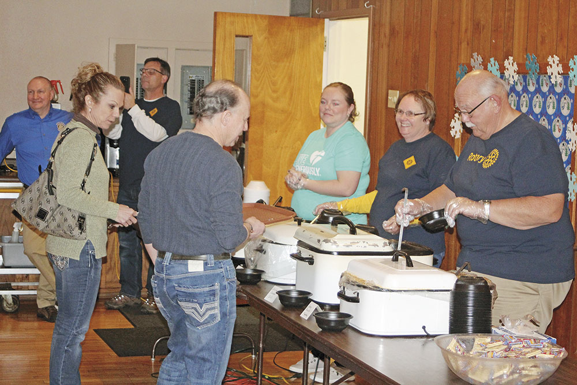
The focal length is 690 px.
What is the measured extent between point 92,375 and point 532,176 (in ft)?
8.16

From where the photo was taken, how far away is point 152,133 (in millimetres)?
4691

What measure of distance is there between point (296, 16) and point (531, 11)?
3.20 metres

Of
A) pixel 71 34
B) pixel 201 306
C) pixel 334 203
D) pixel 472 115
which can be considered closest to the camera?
pixel 201 306

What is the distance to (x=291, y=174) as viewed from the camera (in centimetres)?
361

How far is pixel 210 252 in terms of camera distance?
86.3 inches

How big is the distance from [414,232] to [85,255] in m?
1.51

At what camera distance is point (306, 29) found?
571 cm

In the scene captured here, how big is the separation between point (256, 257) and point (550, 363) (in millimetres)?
1481

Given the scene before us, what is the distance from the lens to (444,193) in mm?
2916

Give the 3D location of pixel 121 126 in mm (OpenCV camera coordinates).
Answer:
(-1225, -482, 5035)

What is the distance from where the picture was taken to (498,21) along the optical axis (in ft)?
12.6

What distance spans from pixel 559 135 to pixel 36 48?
5166 mm

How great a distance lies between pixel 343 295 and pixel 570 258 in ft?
3.02

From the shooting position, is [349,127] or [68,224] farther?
[349,127]

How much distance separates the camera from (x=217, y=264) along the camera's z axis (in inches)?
87.4

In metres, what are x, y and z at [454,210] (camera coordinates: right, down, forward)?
(0.58, 0.06, 2.38)

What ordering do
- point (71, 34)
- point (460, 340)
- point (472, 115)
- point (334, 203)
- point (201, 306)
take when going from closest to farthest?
point (460, 340) → point (201, 306) → point (472, 115) → point (334, 203) → point (71, 34)

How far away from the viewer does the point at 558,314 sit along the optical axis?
3455 millimetres

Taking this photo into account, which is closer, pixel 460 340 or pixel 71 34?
pixel 460 340

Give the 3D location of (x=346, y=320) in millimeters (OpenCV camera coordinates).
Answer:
(179, 396, 2121)

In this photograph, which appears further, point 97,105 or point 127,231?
point 127,231

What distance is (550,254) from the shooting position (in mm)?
2453
